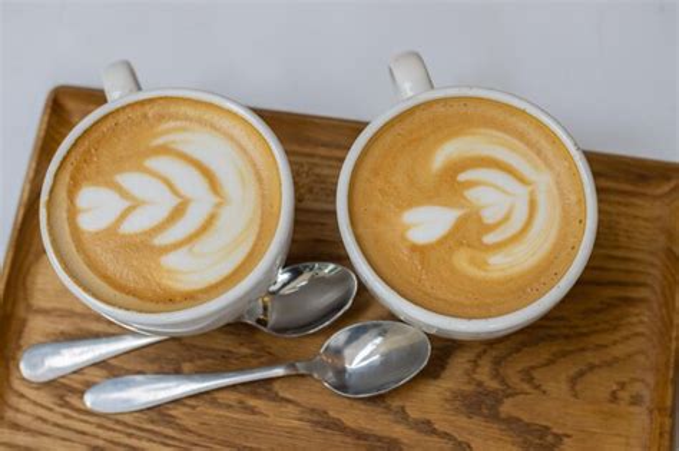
Estimate the physical length of the metal spoon at [333, 367] from the picture.
A) 136 millimeters
B) 296 millimeters
Answer: A)
Width of the spoon bowl at [371, 358] please.
A) 14 millimeters
B) 28 millimeters
Answer: B)
How wide should I open the fingers to get around the white ceramic cup at [403, 307]?
A) 93 millimeters
B) 22 millimeters
C) 191 millimeters
D) 45 millimeters
Answer: A)
Could you estimate how far the metal spoon at [333, 367] is from the camera?
A) 509 millimeters
B) 258 millimeters
Answer: A)
What would a ruler say the spoon bowl at [371, 358] is, lengthwise?
A) 137 millimeters
B) 80 millimeters
C) 46 millimeters
D) 237 millimeters
Answer: C)
